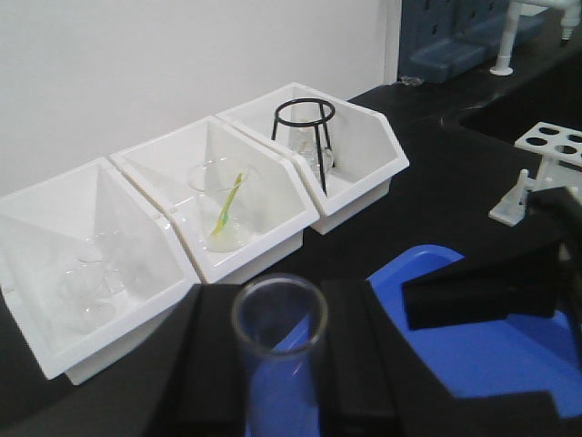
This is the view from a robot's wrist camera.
Q: How far back from the lens is pixel (x=147, y=270)? No need to be exact.
A: roughly 0.51 meters
Q: camera to pixel (x=460, y=358) distance pls
No need to be exact.
A: roughly 0.43 meters
Q: Depth comparison between the white rack near (x=551, y=144) and the blue tray near (x=473, y=347): which is farther?
A: the white rack
Q: Pixel (x=329, y=262) or pixel (x=306, y=387), farther from camera?
A: pixel (x=329, y=262)
Q: What depth does the camera see pixel (x=212, y=331) at? No need to be exact.
A: roughly 0.10 meters
Q: From the camera, how far is pixel (x=279, y=123)? No need to be exact.
A: roughly 0.63 meters
Q: Compute the depth of pixel (x=113, y=395) in camera coordinates. No need to be exact.
A: roughly 0.07 meters
Q: Work out how far the white rack near (x=551, y=144) is from the blue tray near (x=473, y=347). No need to be exact.
A: roughly 0.27 meters
